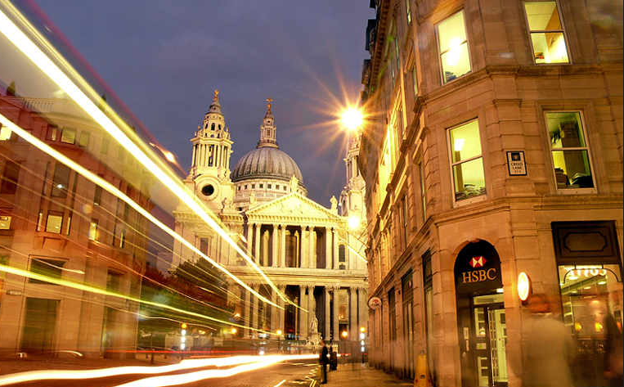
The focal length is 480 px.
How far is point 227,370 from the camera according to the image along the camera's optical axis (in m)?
25.6

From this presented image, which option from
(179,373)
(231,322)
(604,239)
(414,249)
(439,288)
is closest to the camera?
(604,239)

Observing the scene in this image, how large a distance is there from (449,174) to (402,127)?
6039mm

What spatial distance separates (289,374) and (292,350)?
39.3 metres

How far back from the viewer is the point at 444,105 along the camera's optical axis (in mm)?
13810

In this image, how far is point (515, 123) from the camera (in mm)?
12231

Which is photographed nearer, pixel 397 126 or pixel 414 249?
pixel 414 249

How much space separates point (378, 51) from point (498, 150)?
15375mm

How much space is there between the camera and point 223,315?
2550 inches

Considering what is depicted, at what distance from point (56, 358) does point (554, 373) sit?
986 inches

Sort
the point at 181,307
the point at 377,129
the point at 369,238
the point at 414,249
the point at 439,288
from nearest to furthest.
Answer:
the point at 439,288, the point at 414,249, the point at 377,129, the point at 369,238, the point at 181,307

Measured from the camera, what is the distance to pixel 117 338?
92.3 feet

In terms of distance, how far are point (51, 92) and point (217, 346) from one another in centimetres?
3565

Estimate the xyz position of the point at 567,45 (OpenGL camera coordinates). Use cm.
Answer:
(631, 365, -1213)

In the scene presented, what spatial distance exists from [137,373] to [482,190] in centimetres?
1545

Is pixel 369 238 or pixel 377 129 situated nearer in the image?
pixel 377 129

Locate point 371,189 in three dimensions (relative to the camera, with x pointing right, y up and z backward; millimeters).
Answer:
(4321, 283, -34761)

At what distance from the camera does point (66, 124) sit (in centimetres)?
2098

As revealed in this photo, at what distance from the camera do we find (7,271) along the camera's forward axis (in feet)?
67.4

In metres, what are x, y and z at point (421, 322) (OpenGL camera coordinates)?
(3.60, -4.26, -15.69)

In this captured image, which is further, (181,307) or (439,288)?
(181,307)

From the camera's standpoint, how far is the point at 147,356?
3376cm

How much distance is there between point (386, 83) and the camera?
80.5 ft
